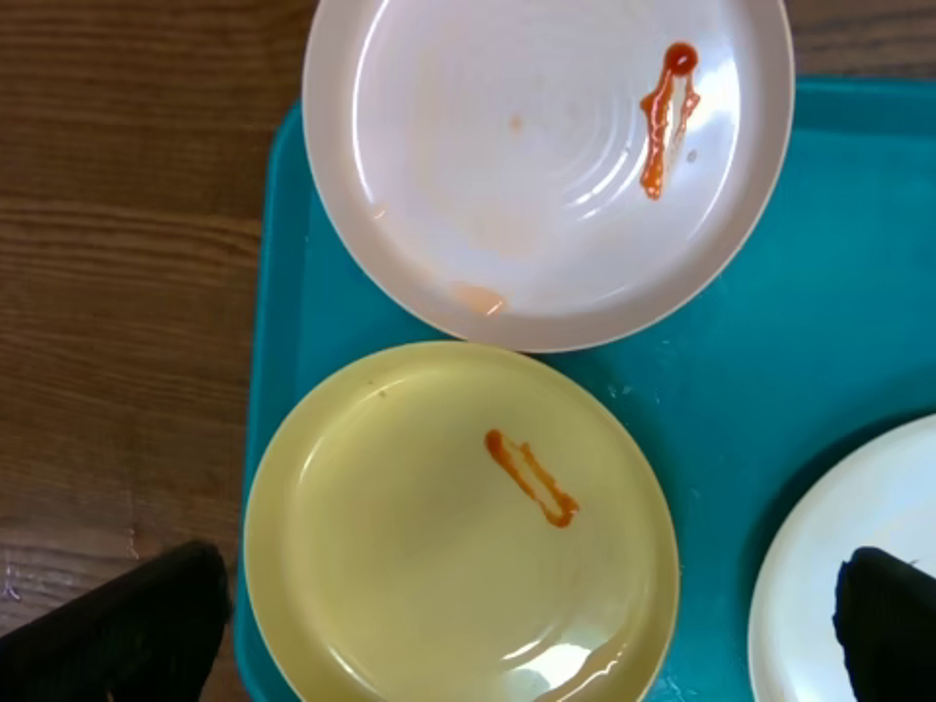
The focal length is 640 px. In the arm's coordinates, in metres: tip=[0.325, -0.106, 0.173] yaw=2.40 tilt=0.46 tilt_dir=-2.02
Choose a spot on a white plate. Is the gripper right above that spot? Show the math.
White plate: at (476, 123)
Going straight down, the gripper lands at: (588, 430)
Error right in the picture ≈ -0.048 m
Error up in the picture ≈ 0.126 m
Picture right, in the arm's axes = (cos(yaw), sin(yaw)) = (cos(2.40), sin(2.40)) = (-0.737, 0.675)
Picture up, in the arm's axes = (-sin(yaw), cos(yaw)) = (-0.675, -0.737)
Move = error right · picture right + error up · picture up = -0.048 · (-0.737, 0.675) + 0.126 · (-0.675, -0.737) = (-0.050, -0.125) m
New position = tip + move = (0.325, -0.106) + (-0.050, -0.125) = (0.275, -0.231) m
Length of the move = √((-0.050)² + (-0.125)²) = 0.135 m
Lined up (within 0.02 m)? 0.135 ≥ 0.02, so no
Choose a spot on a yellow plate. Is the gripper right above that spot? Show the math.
Yellow plate: at (463, 582)
Going straight down, the gripper lands at: (588, 430)
Error right in the picture ≈ -0.055 m
Error up in the picture ≈ -0.071 m
Picture right, in the arm's axes = (cos(yaw), sin(yaw)) = (cos(2.40), sin(2.40)) = (-0.737, 0.675)
Picture up, in the arm's axes = (-sin(yaw), cos(yaw)) = (-0.675, -0.737)
Move = error right · picture right + error up · picture up = -0.055 · (-0.737, 0.675) + (-0.071) · (-0.675, -0.737) = (0.088, 0.015) m
New position = tip + move = (0.325, -0.106) + (0.088, 0.015) = (0.413, -0.091) m
Length of the move = √(0.088² + 0.015²) = 0.089 m
Lined up (within 0.02 m)? 0.089 ≥ 0.02, so no
